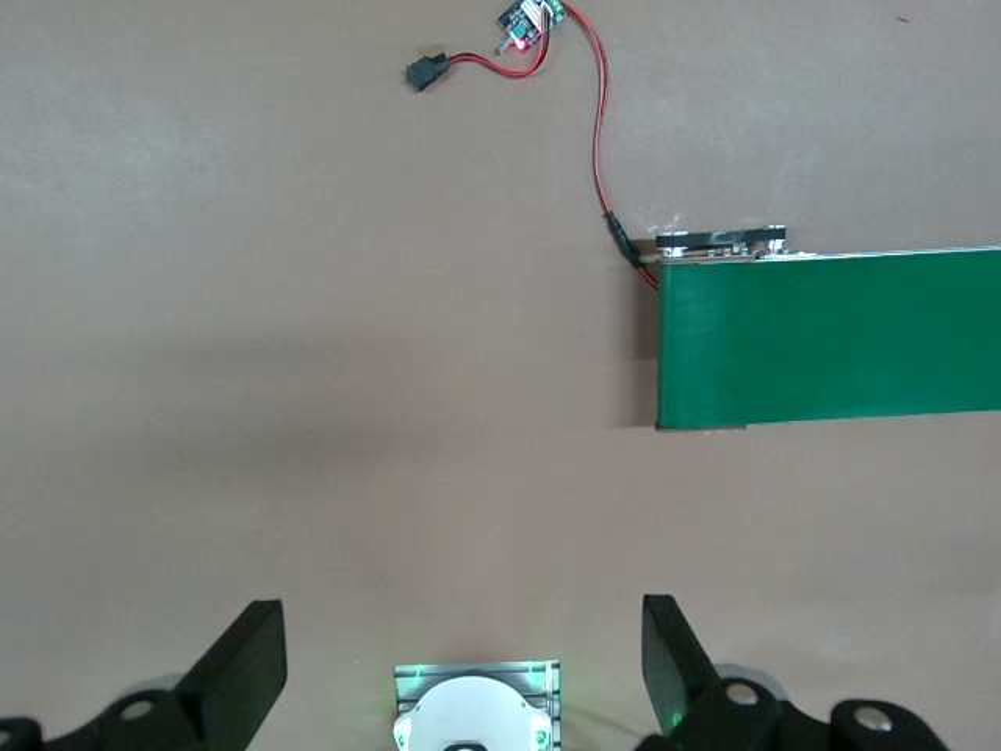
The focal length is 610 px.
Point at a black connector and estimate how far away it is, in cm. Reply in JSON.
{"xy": [423, 74], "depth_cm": 52.6}
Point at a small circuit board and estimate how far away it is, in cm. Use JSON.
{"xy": [520, 32], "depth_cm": 52.1}
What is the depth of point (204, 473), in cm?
63.7
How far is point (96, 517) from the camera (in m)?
0.648
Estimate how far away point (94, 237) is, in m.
0.570
